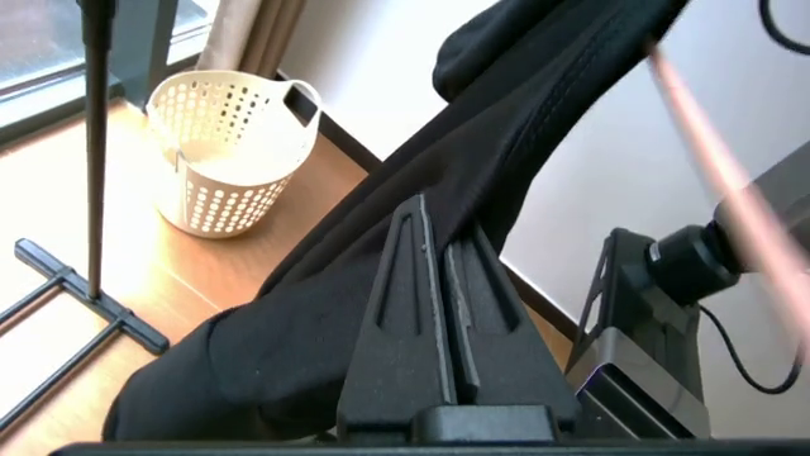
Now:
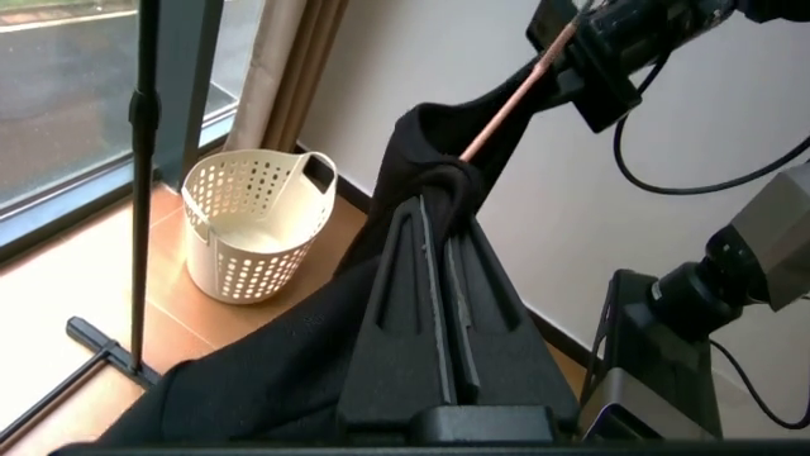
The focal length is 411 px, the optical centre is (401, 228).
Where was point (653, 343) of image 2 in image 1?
[646, 305]
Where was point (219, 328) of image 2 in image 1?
[187, 262]
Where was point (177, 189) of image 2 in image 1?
[142, 108]
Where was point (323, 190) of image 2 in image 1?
[304, 124]
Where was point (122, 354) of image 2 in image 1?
[78, 281]
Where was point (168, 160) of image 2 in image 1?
[132, 74]
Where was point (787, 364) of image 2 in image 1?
[738, 331]
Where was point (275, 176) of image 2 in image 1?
[252, 104]
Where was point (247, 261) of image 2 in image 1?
[219, 192]
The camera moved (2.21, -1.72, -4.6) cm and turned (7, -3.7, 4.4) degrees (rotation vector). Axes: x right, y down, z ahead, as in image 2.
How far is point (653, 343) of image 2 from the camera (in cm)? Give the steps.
Match in image 1: (646, 305)
Lens distortion: small
Corrected for the turn = (646, 305) rotated by (-7, 3.7, -4.4) degrees = (699, 341)
Parallax in x = 699 - 653 = 46 px
Pixels from centre = 699 - 401 = 298 px
Depth = (focal length * move right - pixels from centre * move ahead) / parallax = (411 * 2.21 - 298 * (-4.6)) / 46 = (908.31 - (-1370.8)) / 46 = 2279.11 / 46 = 49.5 cm
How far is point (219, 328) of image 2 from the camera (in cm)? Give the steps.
Match in image 1: (187, 262)
Lens distortion: small
Corrected for the turn = (187, 262) rotated by (-7, 3.7, -4.4) degrees = (221, 327)
Parallax in x = 221 - 219 = 2 px, too small to triangulate
Estimated depth: about 112.2 cm
